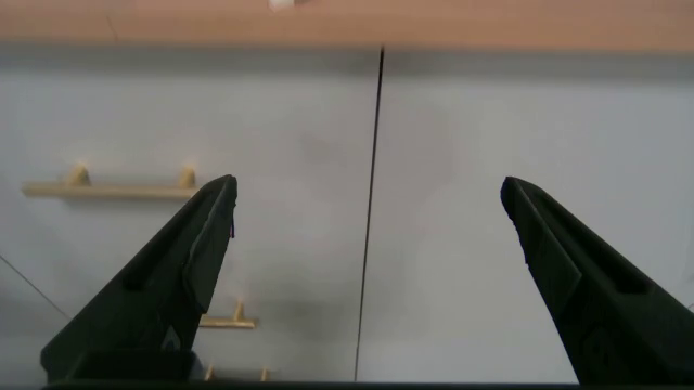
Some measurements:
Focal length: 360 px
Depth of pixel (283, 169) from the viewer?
approximately 30.9 cm
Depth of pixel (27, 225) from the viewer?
approximately 35.4 cm
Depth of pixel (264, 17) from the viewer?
approximately 21.2 cm
